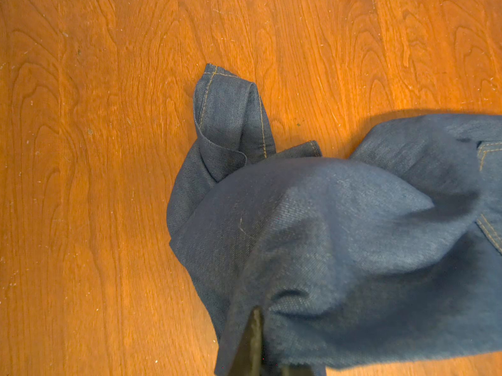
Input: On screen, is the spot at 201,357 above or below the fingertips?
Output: below
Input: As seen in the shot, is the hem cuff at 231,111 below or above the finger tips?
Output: above
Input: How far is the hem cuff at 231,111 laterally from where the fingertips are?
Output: 41 millimetres to the left
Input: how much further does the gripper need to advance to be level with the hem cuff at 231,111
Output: 200 millimetres
